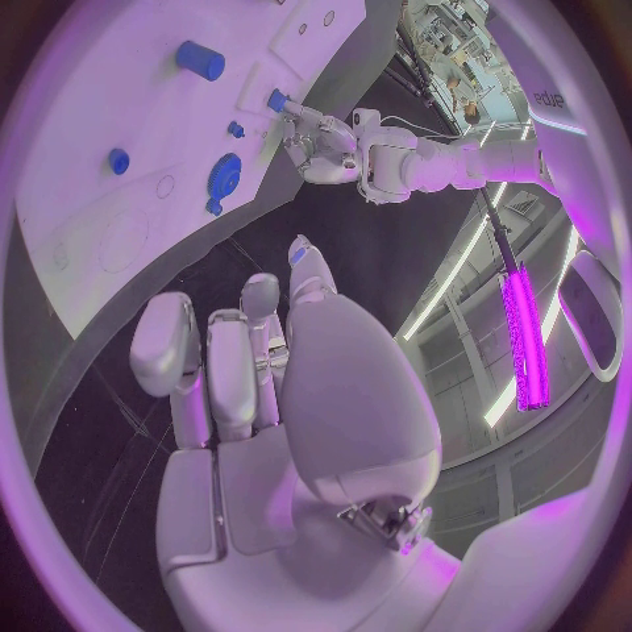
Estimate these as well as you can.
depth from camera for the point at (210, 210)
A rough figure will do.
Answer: 224 millimeters
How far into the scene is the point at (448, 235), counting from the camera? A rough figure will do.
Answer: 1086 millimeters
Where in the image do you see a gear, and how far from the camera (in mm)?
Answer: (221, 178), 194 millimeters
